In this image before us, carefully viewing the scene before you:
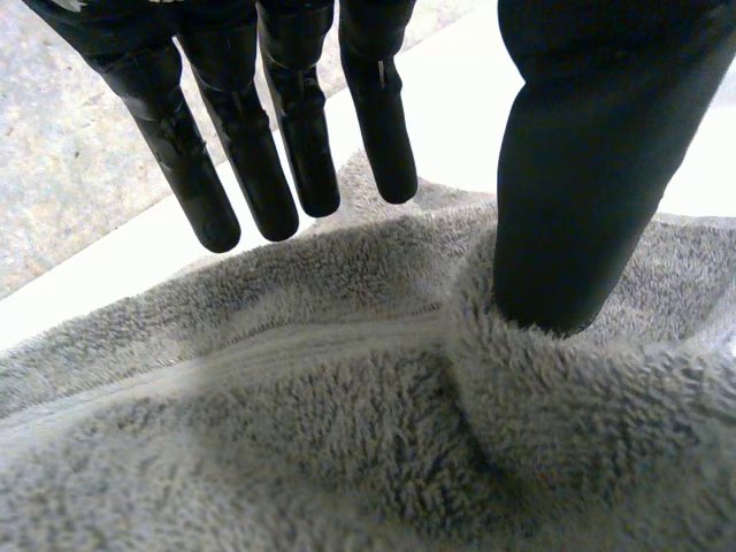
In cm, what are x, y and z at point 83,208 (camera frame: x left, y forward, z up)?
(36.3, 56.9, 9.1)

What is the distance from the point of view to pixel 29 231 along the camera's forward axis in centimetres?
54.4

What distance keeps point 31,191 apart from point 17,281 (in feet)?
0.369

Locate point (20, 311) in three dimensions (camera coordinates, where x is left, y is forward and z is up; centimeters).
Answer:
(38.8, 49.7, -3.5)

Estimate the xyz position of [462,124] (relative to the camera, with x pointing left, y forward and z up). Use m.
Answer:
(-0.093, 0.448, 0.154)

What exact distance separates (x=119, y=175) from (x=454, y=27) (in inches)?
23.18

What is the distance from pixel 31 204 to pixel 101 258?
0.110 metres

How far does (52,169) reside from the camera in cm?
54.0

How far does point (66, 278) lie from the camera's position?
52.3cm

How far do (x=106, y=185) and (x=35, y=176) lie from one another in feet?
0.243

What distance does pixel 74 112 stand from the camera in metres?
0.536

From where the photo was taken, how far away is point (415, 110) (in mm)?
524

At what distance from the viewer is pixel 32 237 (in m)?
0.548

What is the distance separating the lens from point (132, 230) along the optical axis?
1.863ft

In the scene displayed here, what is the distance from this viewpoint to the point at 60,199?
0.553m

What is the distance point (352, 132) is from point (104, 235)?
13.83 inches

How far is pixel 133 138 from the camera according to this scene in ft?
1.898
